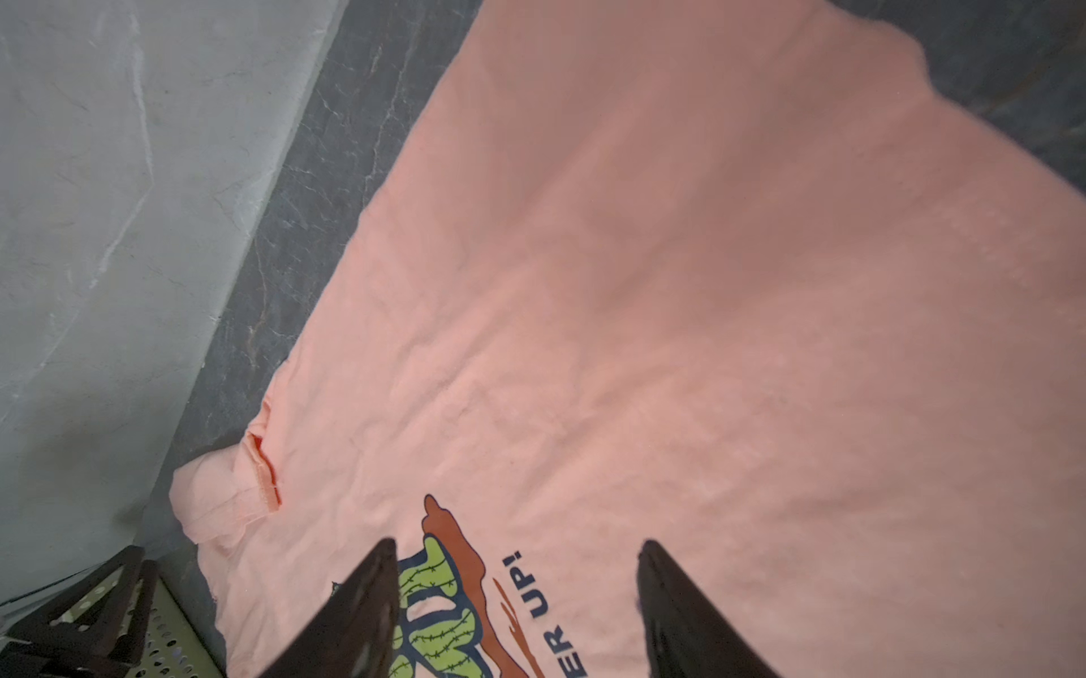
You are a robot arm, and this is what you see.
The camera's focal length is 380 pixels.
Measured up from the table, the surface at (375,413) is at 0.0 cm.
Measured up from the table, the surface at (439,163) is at 0.0 cm.
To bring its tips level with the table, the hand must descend 8.9 cm.
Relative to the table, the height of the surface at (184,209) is 3.3 cm.
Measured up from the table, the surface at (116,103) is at 7.7 cm.
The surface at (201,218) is 2.1 cm above the table.
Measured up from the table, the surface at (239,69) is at 2.4 cm.
